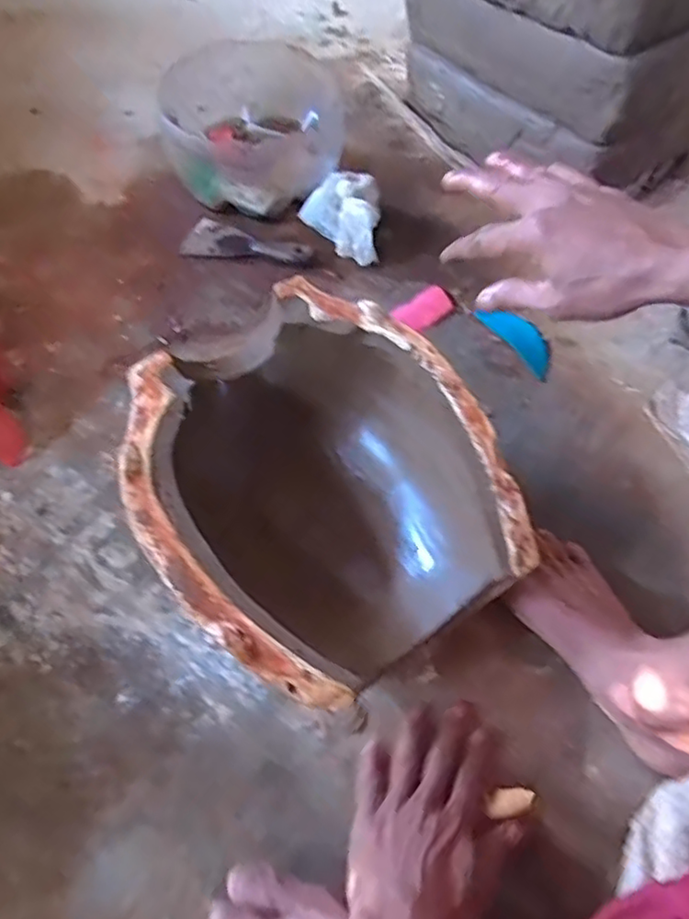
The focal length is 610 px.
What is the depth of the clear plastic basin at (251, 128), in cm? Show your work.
Edges: (160, 128), (345, 128)
Actual size ≈ 26.0 cm
Size in the image = 345 - 160 = 185 px
Distance = focal length × actual size / size in the image = 610 × 26.0 / 185 = 85.7 cm
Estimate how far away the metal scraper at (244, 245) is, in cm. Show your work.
Edges: (181, 242), (314, 252)
Actual size ≈ 18.0 cm
Size in the image = √((314 - 181)² + (252 - 242)²) = 133 px
Distance = focal length × actual size / size in the image = 610 × 18.0 / 133 = 82.6 cm
